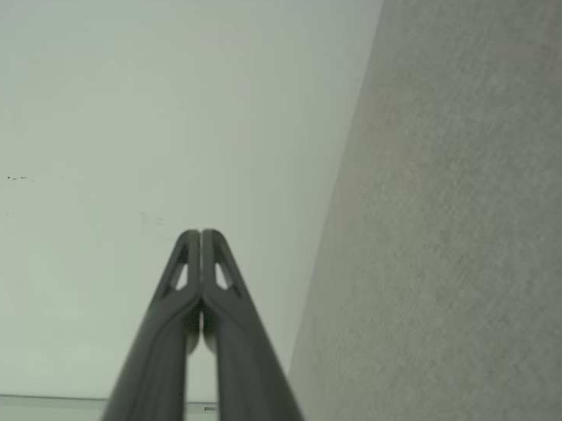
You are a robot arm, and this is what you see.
greater camera distance (pixel x=306, y=379, pixel x=140, y=174) = Pixel x=140, y=174
which farther pixel x=441, y=216 or pixel x=368, y=1 = Pixel x=368, y=1
lens-to-pixel x=452, y=200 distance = 23.2 centimeters
lens-to-pixel x=452, y=167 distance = 23.2 centimeters
lens-to-pixel x=453, y=152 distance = 23.3 centimeters
